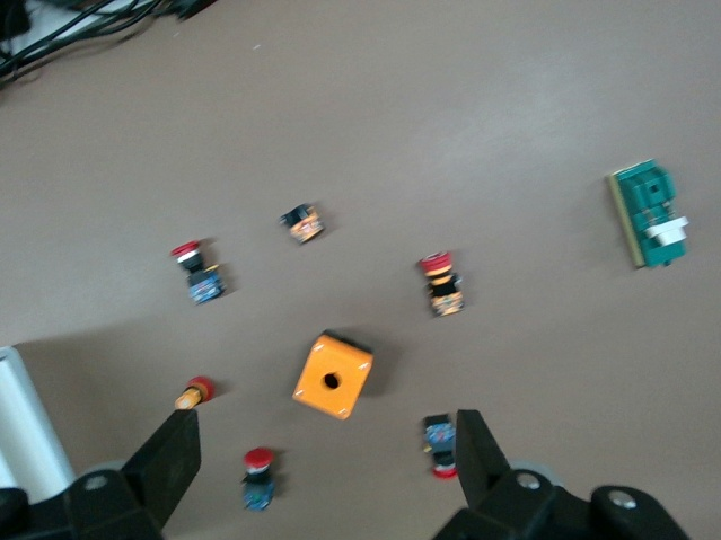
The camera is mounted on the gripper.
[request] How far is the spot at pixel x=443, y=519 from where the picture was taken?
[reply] ~61.0 cm
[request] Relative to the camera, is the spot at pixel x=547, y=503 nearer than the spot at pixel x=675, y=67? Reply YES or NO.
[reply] YES
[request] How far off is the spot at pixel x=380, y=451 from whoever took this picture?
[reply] ~60.4 cm
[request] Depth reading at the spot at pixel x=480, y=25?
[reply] ~52.0 cm
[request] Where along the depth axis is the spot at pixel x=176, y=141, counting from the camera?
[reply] ~57.2 cm
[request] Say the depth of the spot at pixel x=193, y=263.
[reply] ~56.5 cm
